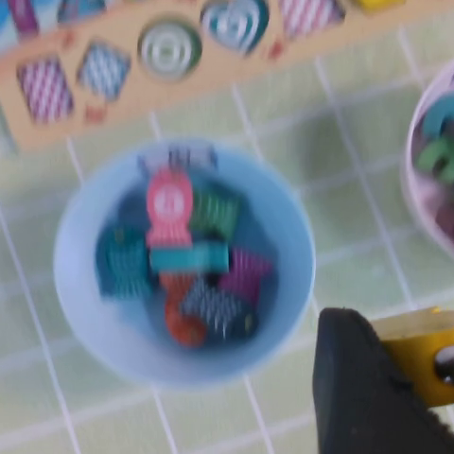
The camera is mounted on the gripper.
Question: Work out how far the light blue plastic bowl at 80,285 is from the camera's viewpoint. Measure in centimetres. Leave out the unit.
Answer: 27.9

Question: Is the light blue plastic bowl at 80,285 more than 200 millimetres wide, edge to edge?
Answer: No

